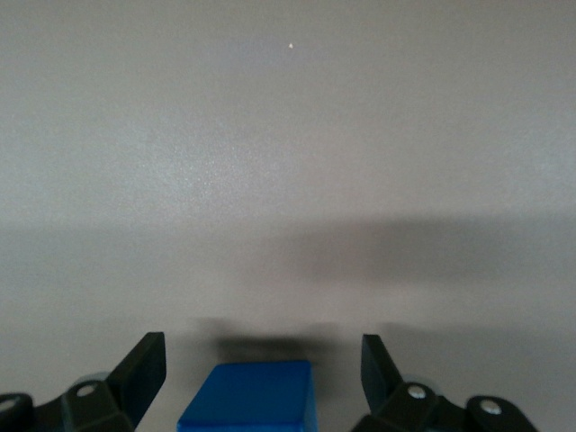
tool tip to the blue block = 2.7 centimetres
